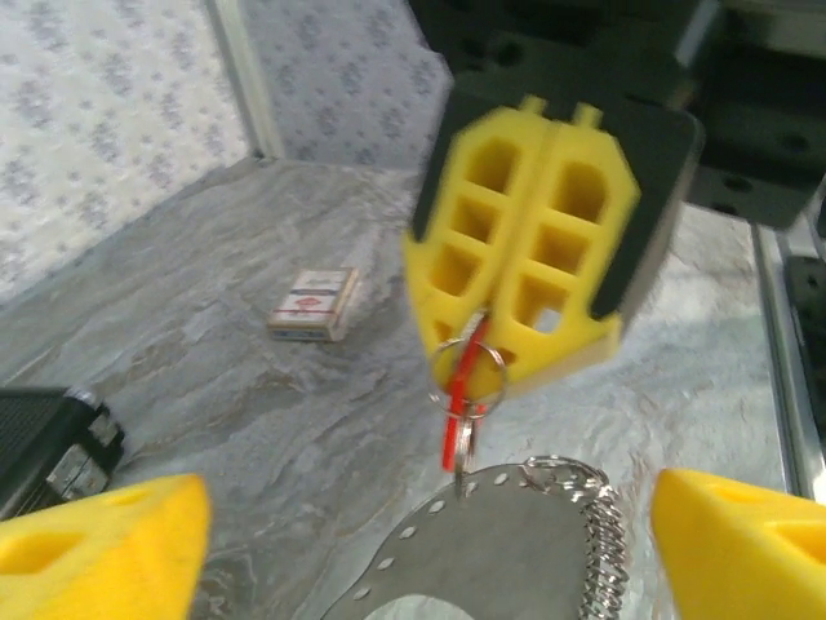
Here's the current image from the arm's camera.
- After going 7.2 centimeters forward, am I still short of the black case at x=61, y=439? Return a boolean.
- true
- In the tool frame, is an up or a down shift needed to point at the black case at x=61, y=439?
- down
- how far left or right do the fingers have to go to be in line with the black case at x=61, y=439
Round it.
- left: 22 centimeters
